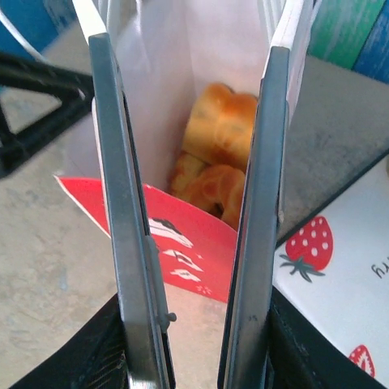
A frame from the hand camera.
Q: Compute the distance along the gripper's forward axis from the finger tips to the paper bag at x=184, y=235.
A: Around 107 millimeters to go.
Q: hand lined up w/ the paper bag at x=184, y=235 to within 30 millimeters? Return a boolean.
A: False
